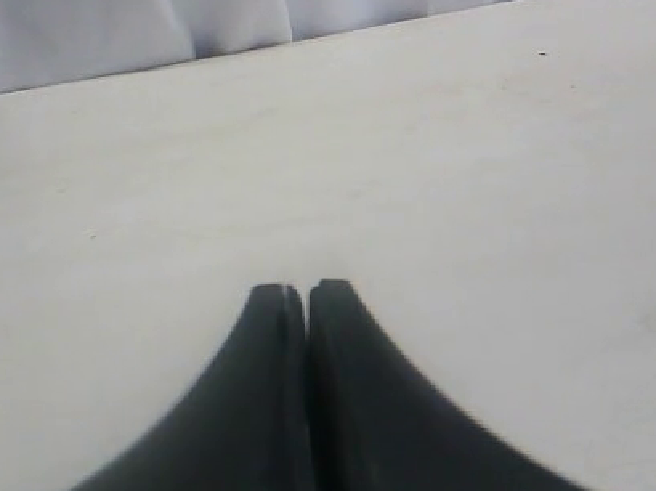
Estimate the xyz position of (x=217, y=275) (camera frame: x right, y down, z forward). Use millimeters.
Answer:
(-61, 16, 438)

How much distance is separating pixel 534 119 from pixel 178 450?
0.487m

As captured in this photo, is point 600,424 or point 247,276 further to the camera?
point 247,276

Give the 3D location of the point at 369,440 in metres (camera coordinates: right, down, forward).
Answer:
(0.004, 0.017, 0.074)

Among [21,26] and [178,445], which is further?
[21,26]

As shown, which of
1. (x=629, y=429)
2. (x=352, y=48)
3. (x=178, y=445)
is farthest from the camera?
(x=352, y=48)

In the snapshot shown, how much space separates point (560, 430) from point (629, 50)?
35.1 cm

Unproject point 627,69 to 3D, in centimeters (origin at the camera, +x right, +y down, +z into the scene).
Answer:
(21.2, -12.5, 56.1)

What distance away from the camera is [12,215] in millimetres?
507

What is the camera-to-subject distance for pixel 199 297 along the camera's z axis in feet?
1.397

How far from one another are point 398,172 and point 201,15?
0.248 metres

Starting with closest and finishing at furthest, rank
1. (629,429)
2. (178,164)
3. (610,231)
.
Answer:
(629,429)
(610,231)
(178,164)

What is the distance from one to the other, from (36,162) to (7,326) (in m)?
0.168

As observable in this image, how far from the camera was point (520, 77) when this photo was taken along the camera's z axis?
571 millimetres

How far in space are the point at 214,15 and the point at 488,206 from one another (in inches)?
12.09

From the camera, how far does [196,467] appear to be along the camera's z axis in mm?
70

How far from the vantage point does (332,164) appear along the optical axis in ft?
1.676

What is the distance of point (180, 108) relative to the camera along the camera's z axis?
23.48 inches

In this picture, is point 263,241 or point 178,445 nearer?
point 178,445

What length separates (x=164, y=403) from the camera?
1.224 feet

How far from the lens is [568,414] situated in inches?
13.52

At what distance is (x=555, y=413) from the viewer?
34.5 centimetres

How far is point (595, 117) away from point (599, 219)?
108 mm
